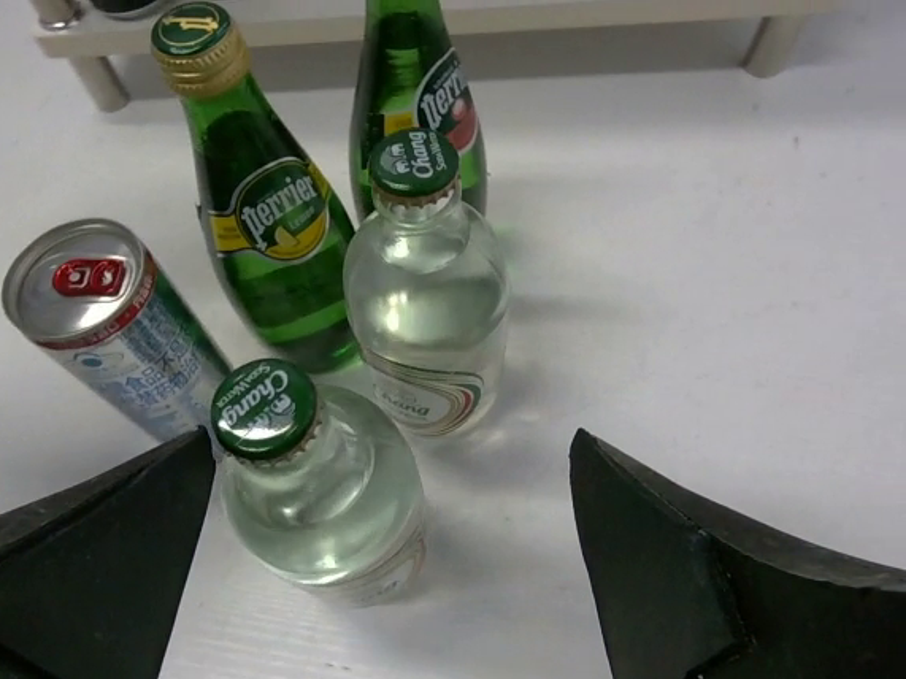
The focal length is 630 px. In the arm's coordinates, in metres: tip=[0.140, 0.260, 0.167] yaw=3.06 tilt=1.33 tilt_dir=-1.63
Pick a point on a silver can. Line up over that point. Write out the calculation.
Silver can: pixel (89, 297)
Spot straight below the gripper: (418, 516)
Offset right in the image ≈ -0.110 m
Offset up in the image ≈ 0.068 m
Image right, in the arm's axes = (cos(yaw), sin(yaw)) = (cos(3.06), sin(3.06)) = (-0.997, 0.082)
Image up, in the arm's axes = (-sin(yaw), cos(yaw)) = (-0.082, -0.997)
Move = offset right * image right + offset up * image up = -0.110 * (-0.997, 0.082) + 0.068 * (-0.082, -0.997) = (0.104, -0.077) m
New position = tip + move = (0.140, 0.260) + (0.104, -0.077) = (0.244, 0.183) m
Distance to move = sqrt(0.104^2 + (-0.077)^2) = 0.129 m
Lined up before moving (within 0.02 m)? 0.129 >= 0.02, so no
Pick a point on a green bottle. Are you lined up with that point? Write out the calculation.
Green bottle: pixel (276, 226)
Spot straight below the gripper: (418, 516)
Offset right in the image ≈ -0.053 m
Offset up in the image ≈ 0.108 m
Image right, in the arm's axes = (cos(yaw), sin(yaw)) = (cos(3.06), sin(3.06)) = (-0.997, 0.082)
Image up, in the arm's axes = (-sin(yaw), cos(yaw)) = (-0.082, -0.997)
Move = offset right * image right + offset up * image up = -0.053 * (-0.997, 0.082) + 0.108 * (-0.082, -0.997) = (0.044, -0.112) m
New position = tip + move = (0.140, 0.260) + (0.044, -0.112) = (0.184, 0.148) m
Distance to move = sqrt(0.044^2 + (-0.112)^2) = 0.120 m
Lined up (within 0.02 m)? 0.120 >= 0.02, so no
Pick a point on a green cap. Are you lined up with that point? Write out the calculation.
Green cap: pixel (265, 402)
Spot straight below the gripper: (418, 516)
Offset right in the image ≈ -0.029 m
Offset up in the image ≈ 0.011 m
Image right, in the arm's axes = (cos(yaw), sin(yaw)) = (cos(3.06), sin(3.06)) = (-0.997, 0.082)
Image up, in the arm's axes = (-sin(yaw), cos(yaw)) = (-0.082, -0.997)
Move = offset right * image right + offset up * image up = -0.029 * (-0.997, 0.082) + 0.011 * (-0.082, -0.997) = (0.028, -0.013) m
New position = tip + move = (0.140, 0.260) + (0.028, -0.013) = (0.168, 0.247) m
Distance to move = sqrt(0.028^2 + (-0.013)^2) = 0.031 m
Lined up (within 0.02 m)? 0.031 >= 0.02, so no
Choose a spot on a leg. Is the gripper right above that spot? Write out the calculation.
Leg: pixel (773, 43)
Spot straight below the gripper: (418, 516)
Offset right in the image ≈ 0.219 m
Offset up in the image ≈ 0.315 m
Image right, in the arm's axes = (cos(yaw), sin(yaw)) = (cos(3.06), sin(3.06)) = (-0.997, 0.082)
Image up, in the arm's axes = (-sin(yaw), cos(yaw)) = (-0.082, -0.997)
Move = offset right * image right + offset up * image up = 0.219 * (-0.997, 0.082) + 0.315 * (-0.082, -0.997) = (-0.244, -0.296) m
New position = tip + move = (0.140, 0.260) + (-0.244, -0.296) = (-0.104, -0.036) m
Distance to move = sqrt((-0.244)^2 + (-0.296)^2) = 0.384 m
Lined up (within 0.02 m)? 0.384 >= 0.02, so no
